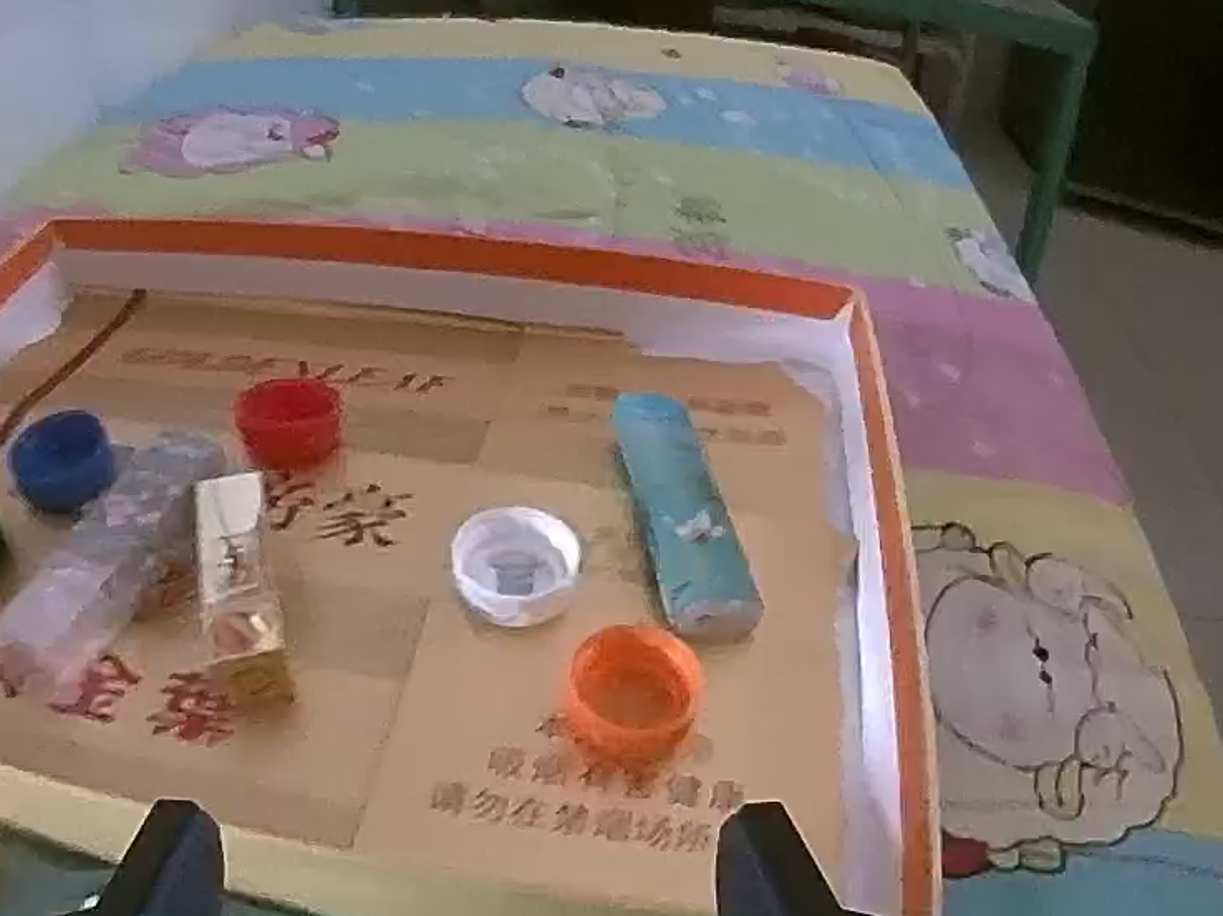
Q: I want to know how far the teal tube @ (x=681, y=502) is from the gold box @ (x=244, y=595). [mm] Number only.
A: 112
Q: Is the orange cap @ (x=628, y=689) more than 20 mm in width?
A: yes
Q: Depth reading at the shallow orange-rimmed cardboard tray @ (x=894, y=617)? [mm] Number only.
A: 221
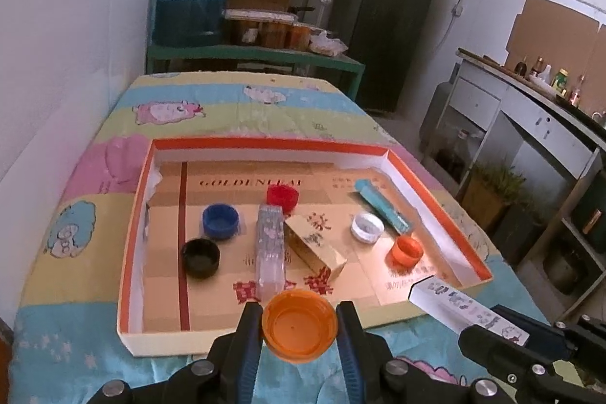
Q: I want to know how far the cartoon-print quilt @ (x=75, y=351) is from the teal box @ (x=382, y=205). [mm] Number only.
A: 305
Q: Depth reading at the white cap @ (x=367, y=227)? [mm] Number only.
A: 285
